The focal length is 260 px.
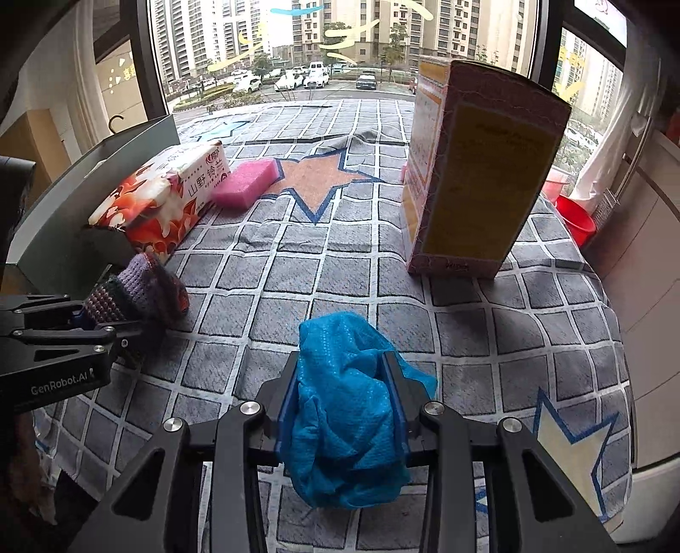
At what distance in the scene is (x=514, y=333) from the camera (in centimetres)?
15.1

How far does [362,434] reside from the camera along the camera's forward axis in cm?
8.1

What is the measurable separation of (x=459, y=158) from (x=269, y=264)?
5.87 inches

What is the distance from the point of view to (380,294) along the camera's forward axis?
175 mm

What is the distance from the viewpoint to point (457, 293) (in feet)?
0.581

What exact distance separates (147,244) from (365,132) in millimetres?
319

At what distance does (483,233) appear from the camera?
15.2 cm

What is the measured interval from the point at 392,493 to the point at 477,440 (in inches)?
1.61

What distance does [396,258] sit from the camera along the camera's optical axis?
192mm

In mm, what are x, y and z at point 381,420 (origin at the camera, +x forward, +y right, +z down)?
(82, 14, 44)

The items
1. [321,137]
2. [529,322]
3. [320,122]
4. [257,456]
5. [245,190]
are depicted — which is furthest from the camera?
[320,122]

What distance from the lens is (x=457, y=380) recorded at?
5.57 inches

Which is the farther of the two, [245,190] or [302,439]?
[245,190]

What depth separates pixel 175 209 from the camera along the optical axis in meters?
0.195

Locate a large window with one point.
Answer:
(340,46)

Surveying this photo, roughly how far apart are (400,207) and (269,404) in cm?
19.6

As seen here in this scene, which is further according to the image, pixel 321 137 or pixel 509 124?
pixel 321 137

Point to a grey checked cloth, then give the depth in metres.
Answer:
(340, 264), 0.192 metres

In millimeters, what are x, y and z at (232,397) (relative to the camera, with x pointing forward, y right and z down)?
(134, -63, 61)
